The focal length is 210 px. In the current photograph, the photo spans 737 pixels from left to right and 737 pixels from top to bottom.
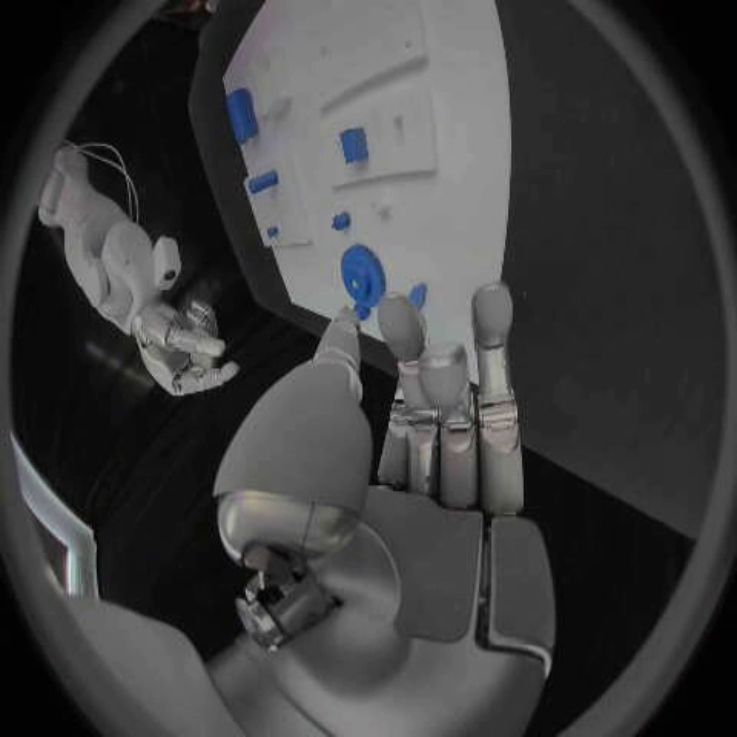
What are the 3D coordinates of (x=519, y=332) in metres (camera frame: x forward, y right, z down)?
(0.157, 0.128, -0.025)

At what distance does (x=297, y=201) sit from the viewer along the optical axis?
0.22 metres

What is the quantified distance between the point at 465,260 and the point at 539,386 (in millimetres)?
120

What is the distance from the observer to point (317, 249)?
10.46 inches

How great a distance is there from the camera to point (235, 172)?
0.972 ft

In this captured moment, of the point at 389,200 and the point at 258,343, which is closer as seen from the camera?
the point at 389,200

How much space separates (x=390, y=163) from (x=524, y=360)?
17.8 cm

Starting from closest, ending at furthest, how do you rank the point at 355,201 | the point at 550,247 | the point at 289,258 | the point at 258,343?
the point at 550,247 < the point at 355,201 < the point at 289,258 < the point at 258,343

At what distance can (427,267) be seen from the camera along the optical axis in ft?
0.59

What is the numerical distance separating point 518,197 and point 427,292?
106 millimetres

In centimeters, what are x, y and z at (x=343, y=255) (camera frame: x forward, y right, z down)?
(22.7, -3.4, -10.3)

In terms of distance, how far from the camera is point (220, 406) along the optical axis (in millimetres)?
955

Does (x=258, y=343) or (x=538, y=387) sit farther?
(x=258, y=343)

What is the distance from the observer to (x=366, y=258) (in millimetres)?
206

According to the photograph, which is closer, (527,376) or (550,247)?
(550,247)

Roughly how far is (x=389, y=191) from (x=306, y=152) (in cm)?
11.1

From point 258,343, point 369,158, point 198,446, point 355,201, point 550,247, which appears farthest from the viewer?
point 258,343

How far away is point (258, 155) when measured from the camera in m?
0.22

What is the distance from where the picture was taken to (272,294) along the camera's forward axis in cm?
49.1

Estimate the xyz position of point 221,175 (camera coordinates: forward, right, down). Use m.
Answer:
(0.335, -0.355, -0.362)

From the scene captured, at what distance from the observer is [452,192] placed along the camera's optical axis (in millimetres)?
128

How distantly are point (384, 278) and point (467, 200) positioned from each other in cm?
10.8
